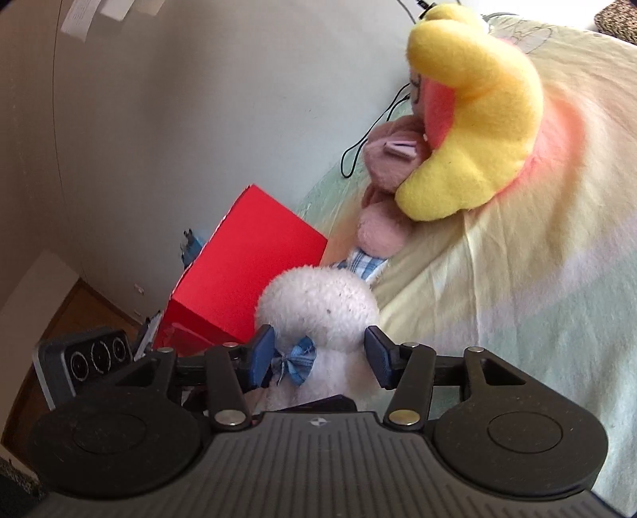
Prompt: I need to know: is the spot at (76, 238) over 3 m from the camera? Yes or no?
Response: No.

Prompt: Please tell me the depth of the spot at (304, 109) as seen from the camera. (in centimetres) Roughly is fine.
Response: ~68 cm.

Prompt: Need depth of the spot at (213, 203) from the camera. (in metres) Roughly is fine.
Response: ~1.01 m.

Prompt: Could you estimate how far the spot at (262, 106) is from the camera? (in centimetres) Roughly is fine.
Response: ~70 cm.

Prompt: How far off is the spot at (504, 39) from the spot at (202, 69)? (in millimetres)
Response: ~725 mm.

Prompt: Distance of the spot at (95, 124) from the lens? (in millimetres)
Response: ~842 mm.

